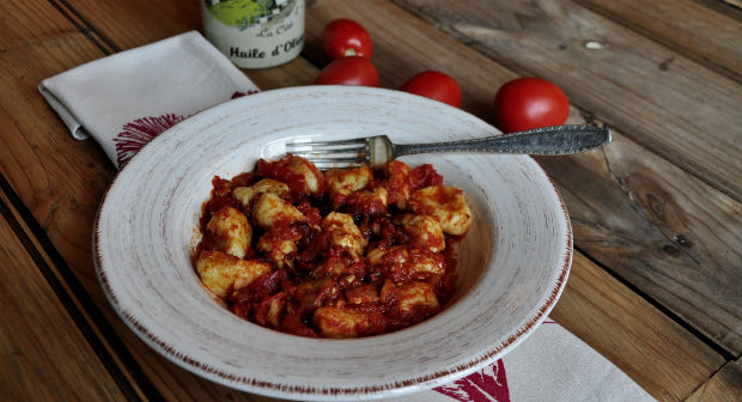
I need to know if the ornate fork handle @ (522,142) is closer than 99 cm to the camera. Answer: yes
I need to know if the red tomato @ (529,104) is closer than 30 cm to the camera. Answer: no
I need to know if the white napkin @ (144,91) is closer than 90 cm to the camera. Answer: yes
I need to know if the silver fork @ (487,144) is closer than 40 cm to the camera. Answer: no
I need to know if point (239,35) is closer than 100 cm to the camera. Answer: yes
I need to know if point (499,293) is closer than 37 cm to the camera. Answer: no
